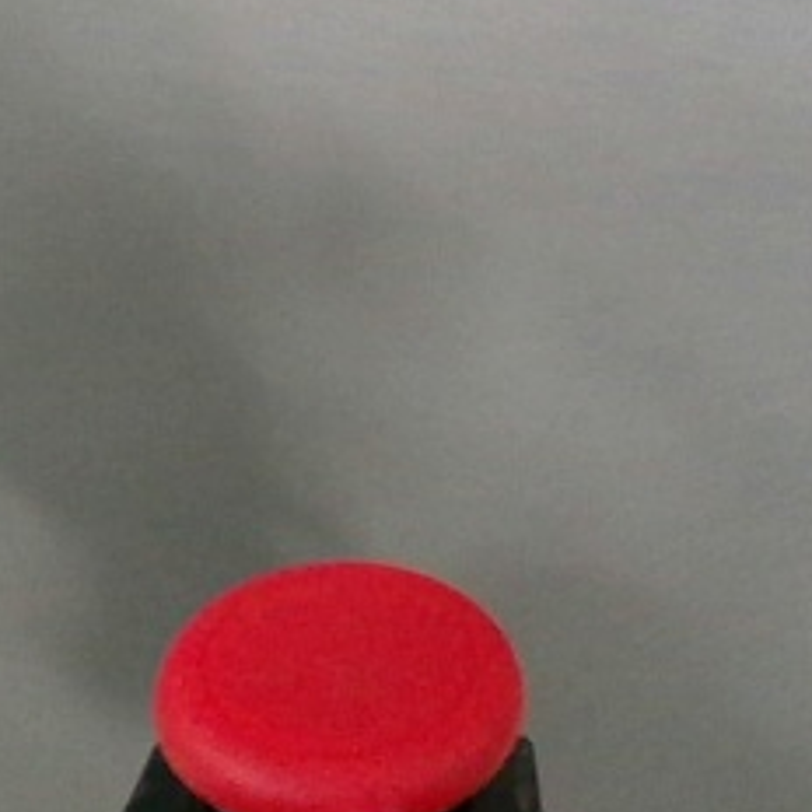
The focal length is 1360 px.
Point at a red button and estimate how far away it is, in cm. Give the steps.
Location: (337, 698)
Opposite edges: (155, 698), (523, 698)
Apparent size = 523 - 155 = 368 px
Actual size ≈ 3.8 cm
Distance = focal length * actual size / apparent size = 1360 * 3.8 / 368 = 14.0 cm
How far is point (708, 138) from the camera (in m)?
0.179
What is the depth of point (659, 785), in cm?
22.2
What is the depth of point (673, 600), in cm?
20.8
